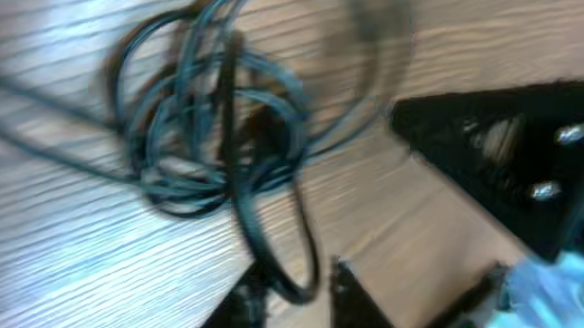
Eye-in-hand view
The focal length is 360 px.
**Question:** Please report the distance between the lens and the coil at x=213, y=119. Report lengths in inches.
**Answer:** Around 7.6 in.

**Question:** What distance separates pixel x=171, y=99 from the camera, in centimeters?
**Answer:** I'd estimate 17.9 cm.

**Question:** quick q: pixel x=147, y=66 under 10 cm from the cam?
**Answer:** no

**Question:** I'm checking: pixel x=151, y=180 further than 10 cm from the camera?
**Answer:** yes

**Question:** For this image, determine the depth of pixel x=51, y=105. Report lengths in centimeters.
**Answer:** Close to 15.3 cm.

